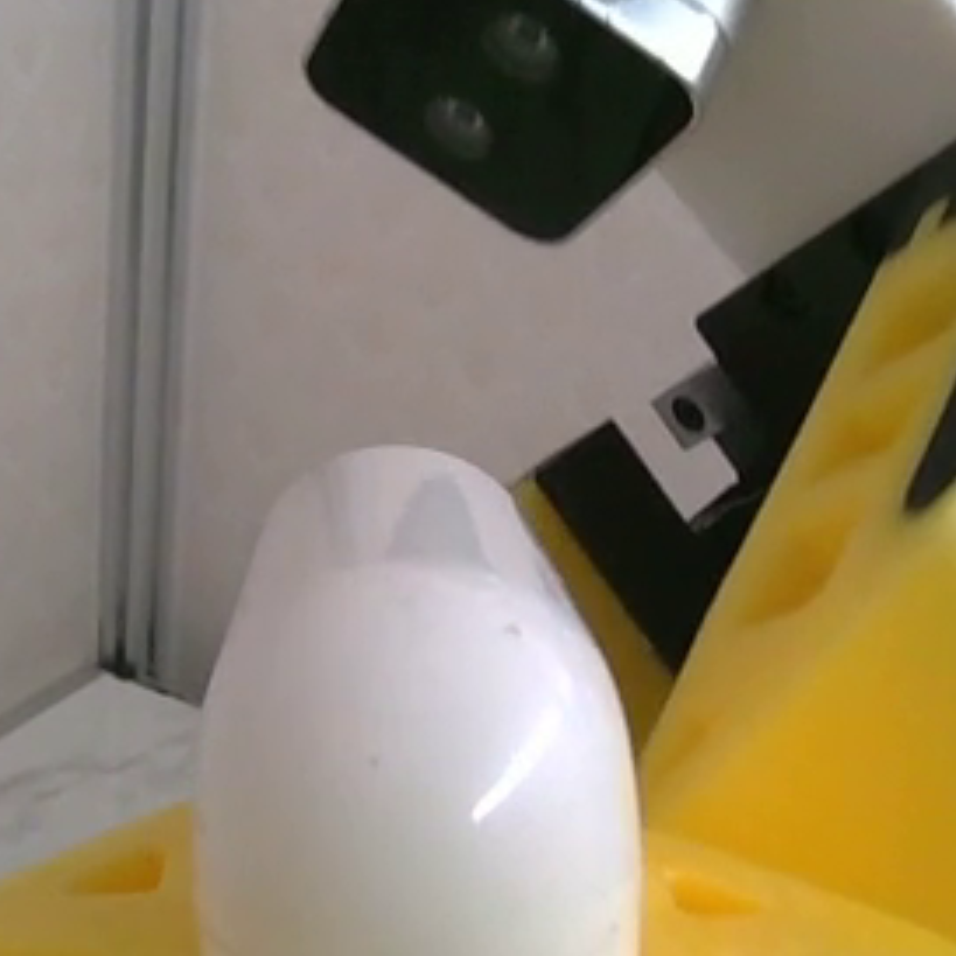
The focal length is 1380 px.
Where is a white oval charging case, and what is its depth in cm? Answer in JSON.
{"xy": [418, 866], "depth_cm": 6.1}
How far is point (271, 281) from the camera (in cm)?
81.3
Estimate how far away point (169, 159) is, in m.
0.805
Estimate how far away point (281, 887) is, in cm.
6.3
